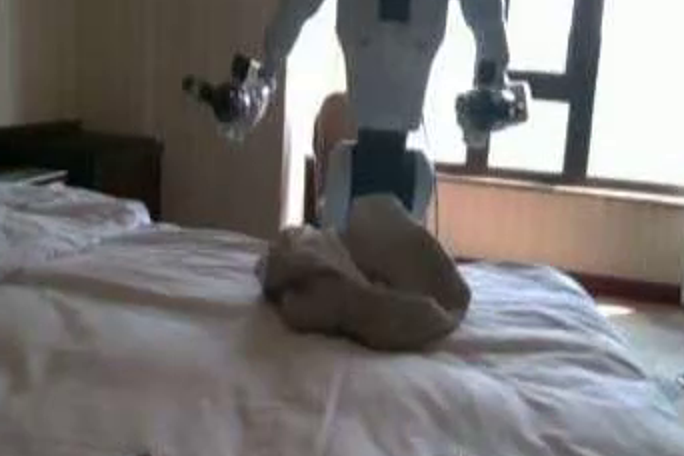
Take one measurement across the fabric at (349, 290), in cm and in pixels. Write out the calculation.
Actual span ≈ 28.5 cm
Edge pixels: (286, 322), (440, 245)
Span in the image = √((440 − 286)² + (322 − 245)²) = 172 px
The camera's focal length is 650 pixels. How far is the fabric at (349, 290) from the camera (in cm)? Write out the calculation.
Depth = focal length × actual span / span in the image = 650 × 28.5 / 172 = 107.7 cm
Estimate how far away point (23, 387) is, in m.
0.750
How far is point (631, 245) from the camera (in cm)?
391.5
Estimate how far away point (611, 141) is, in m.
4.159
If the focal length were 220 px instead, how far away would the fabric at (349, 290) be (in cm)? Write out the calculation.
Depth = focal length × actual span / span in the image = 220 × 28.5 / 172 = 36.5 cm
